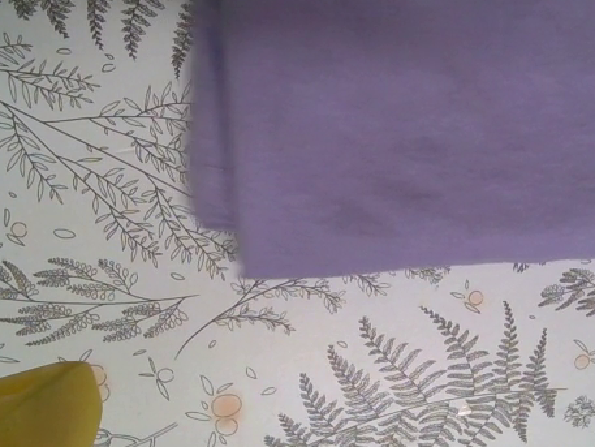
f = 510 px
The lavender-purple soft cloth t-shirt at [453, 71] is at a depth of 22.7 centimetres.
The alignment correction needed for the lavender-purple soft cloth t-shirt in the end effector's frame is 4.8 centimetres to the right and 2.3 centimetres up.
